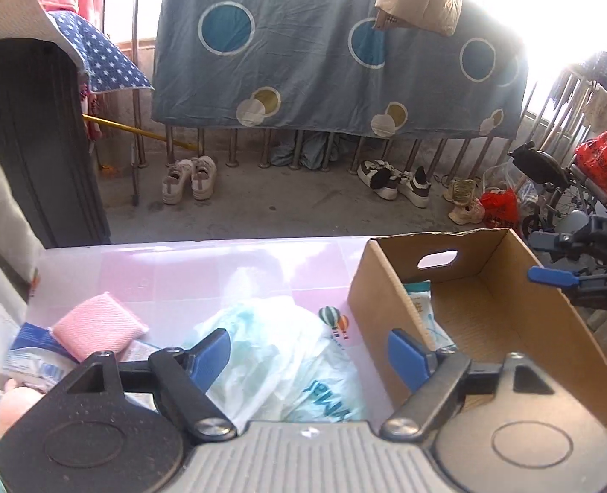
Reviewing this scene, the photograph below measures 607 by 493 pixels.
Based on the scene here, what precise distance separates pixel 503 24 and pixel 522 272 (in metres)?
1.319

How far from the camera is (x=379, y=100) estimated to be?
1269mm

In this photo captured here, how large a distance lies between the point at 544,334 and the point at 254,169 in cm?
134.6

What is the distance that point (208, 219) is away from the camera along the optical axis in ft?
3.926

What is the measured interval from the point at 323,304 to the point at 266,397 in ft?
0.718

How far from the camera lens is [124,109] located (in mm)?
1196

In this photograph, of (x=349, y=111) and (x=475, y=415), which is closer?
(x=475, y=415)

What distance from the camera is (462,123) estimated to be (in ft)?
4.487

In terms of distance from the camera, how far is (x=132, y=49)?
0.996 meters

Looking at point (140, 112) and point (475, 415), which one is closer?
point (475, 415)

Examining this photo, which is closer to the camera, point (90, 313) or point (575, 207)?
point (90, 313)

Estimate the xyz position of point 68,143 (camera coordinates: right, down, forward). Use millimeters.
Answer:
(-547, -248, 566)

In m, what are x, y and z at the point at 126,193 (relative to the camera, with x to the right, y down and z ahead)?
(-0.757, -0.235, 1.201)

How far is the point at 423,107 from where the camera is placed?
4.267 feet

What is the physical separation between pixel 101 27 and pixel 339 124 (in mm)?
1176

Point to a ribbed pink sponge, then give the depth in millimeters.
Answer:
[99, 325], 330 millimeters

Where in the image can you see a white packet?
[423,306]

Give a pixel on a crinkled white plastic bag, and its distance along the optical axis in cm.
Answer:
(280, 353), 28.2 cm

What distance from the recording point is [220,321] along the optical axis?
320 mm

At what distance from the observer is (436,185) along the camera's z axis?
165.3cm

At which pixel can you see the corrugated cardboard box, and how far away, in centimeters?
(391,284), 33.3 centimeters
